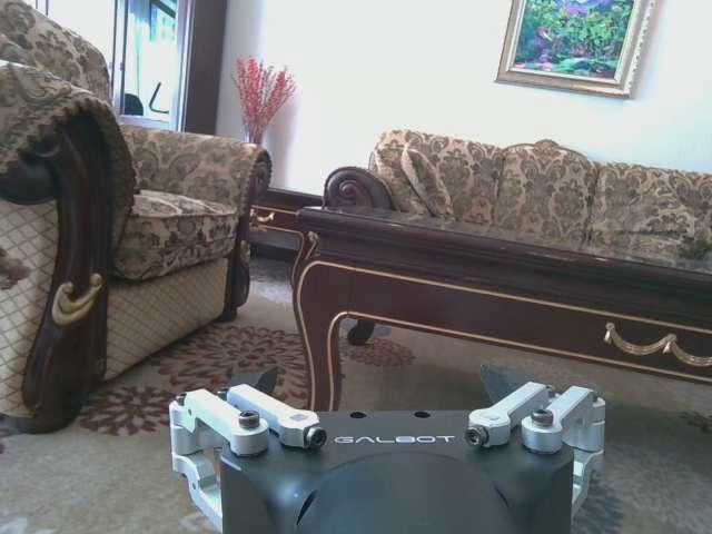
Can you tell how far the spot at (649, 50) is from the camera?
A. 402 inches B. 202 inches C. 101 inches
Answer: C
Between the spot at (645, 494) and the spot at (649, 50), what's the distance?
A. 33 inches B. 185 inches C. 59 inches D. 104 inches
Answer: D
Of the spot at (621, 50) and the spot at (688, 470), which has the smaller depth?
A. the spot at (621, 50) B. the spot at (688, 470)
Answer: B
